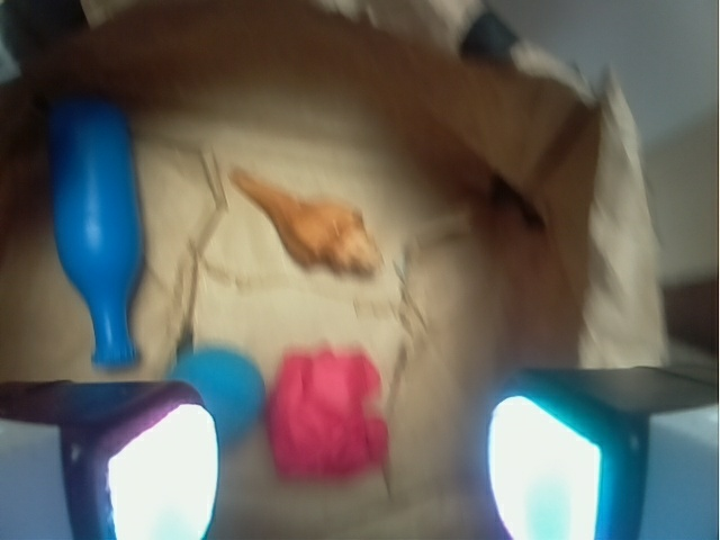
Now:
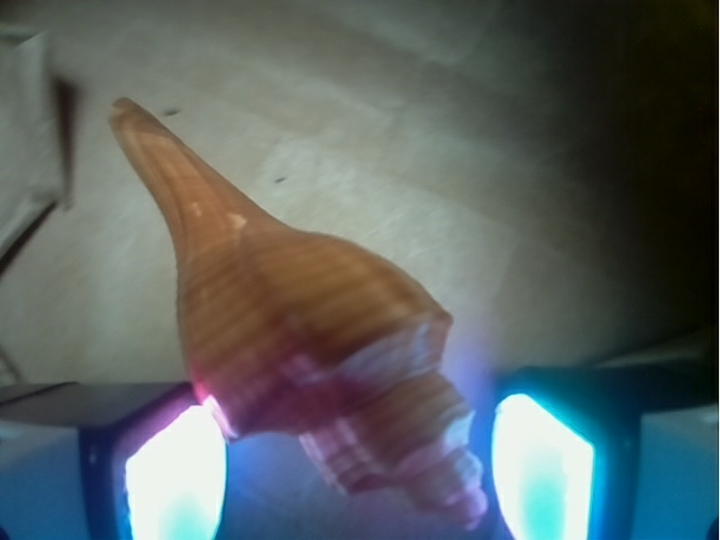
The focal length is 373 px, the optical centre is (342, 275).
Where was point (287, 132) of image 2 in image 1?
[299, 167]
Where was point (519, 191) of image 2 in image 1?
[383, 171]
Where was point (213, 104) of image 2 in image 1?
[270, 163]
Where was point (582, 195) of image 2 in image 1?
[404, 167]
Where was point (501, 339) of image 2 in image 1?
[388, 221]
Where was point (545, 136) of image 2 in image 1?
[386, 150]
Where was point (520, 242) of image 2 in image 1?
[387, 188]
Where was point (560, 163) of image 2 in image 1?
[394, 158]
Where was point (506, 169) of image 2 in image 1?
[376, 164]
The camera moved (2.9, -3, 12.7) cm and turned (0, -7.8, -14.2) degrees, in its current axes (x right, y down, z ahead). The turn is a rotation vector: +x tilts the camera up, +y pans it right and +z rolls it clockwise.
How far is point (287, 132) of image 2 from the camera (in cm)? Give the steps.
In image 1: (299, 167)
Lens distortion: small
Without the rotation = (299, 167) rotated by (0, 7.8, 14.2) degrees = (377, 166)
Disparity in x = 377 - 287 = 90 px
Pixels from centre = 377 - 342 = 35 px
Depth = (focal length * move right - pixels from centre * move ahead) / disparity = (373 * 2.9 - 35 * 12.7) / 90 = (1081.7 - 444.5) / 90 = 637.2 / 90 = 7.1 cm
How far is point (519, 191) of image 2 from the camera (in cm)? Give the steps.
In image 1: (383, 171)
Lens distortion: small
Without the rotation = (383, 171) rotated by (0, 7.8, 14.2) degrees = (460, 188)
Disparity in x = 460 - 519 = -59 px
Pixels from centre = 460 - 342 = 118 px
Depth = (focal length * move right - pixels from centre * move ahead) / disparity = (373 * 2.9 - 118 * 12.7) / (-59) = (1081.7 - 1498.6) / (-59) = -416.9 / (-59) = 7.1 cm
